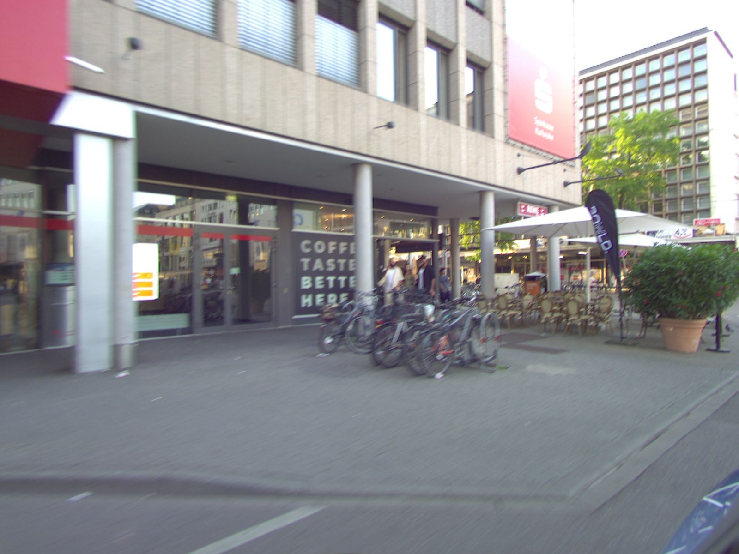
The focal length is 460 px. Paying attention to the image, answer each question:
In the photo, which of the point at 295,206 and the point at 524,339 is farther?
the point at 295,206

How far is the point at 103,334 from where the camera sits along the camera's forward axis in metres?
6.61

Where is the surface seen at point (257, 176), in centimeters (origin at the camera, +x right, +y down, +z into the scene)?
(-288, -249, 1159)

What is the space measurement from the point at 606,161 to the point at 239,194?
2689 cm

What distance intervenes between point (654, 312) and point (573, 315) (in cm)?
185

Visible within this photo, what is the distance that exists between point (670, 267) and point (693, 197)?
3176 cm

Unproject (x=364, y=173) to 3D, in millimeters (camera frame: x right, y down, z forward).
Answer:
(-125, -2235, 10306)

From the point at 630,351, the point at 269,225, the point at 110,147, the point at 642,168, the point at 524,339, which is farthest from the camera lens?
the point at 642,168

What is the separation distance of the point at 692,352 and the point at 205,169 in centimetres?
1065

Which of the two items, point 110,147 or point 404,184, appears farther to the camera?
point 404,184

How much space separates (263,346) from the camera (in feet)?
28.4

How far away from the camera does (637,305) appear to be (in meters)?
8.95

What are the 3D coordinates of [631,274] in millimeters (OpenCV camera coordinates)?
(5191, -41, 9364)

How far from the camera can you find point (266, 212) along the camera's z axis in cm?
1326

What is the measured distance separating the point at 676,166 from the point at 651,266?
104 ft

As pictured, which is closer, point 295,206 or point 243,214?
point 295,206

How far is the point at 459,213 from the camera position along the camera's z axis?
1938cm

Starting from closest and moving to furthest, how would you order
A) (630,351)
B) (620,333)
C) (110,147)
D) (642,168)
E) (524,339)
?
(110,147), (630,351), (524,339), (620,333), (642,168)

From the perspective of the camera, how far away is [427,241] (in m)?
17.4

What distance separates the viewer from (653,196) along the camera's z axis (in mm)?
32848

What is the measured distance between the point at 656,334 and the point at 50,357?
40.1 ft

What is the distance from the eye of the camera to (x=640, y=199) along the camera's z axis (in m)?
35.9

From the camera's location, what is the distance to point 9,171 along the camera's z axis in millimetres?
8826
